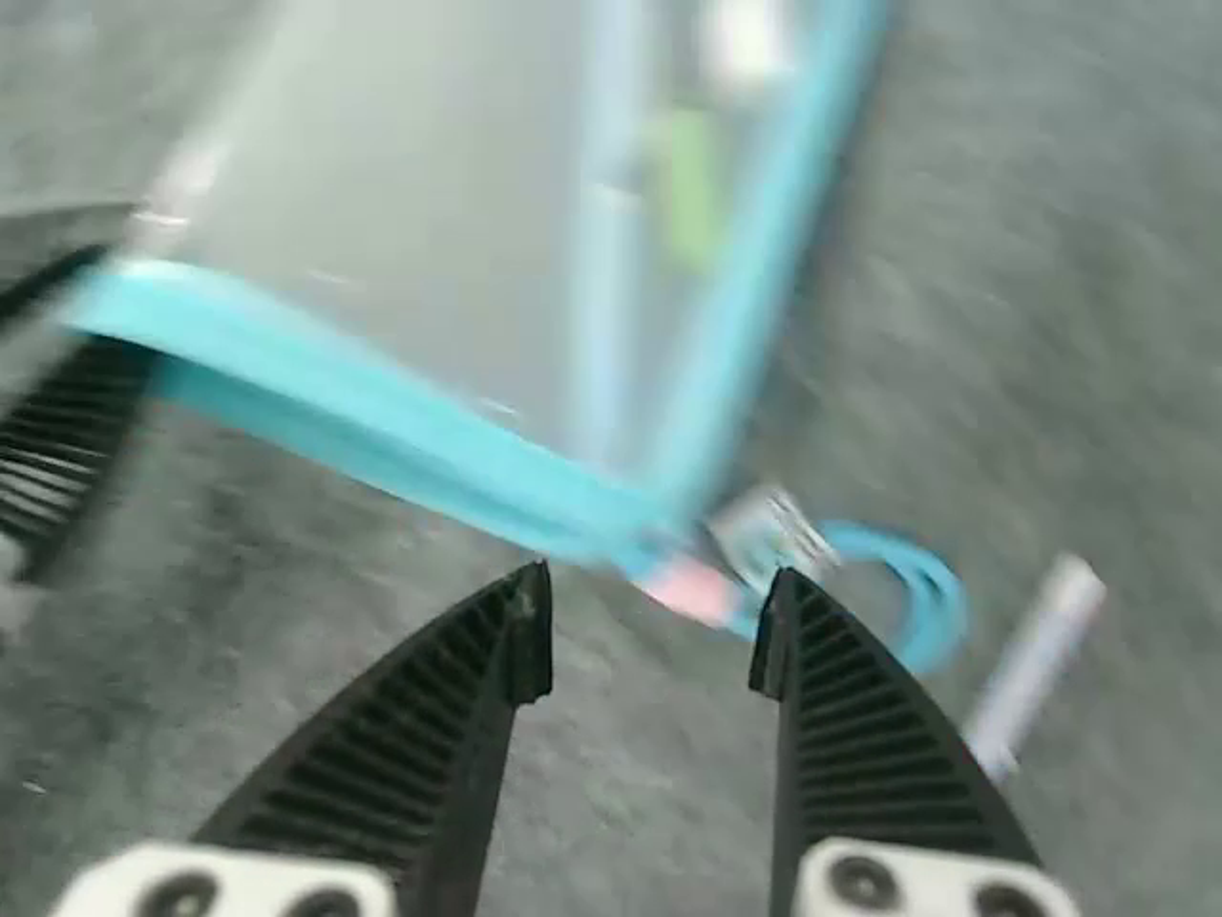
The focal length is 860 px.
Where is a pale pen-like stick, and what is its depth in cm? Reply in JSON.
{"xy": [1033, 660], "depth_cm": 28.3}
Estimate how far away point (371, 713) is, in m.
0.10
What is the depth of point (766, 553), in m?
0.27
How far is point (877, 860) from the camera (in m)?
0.07
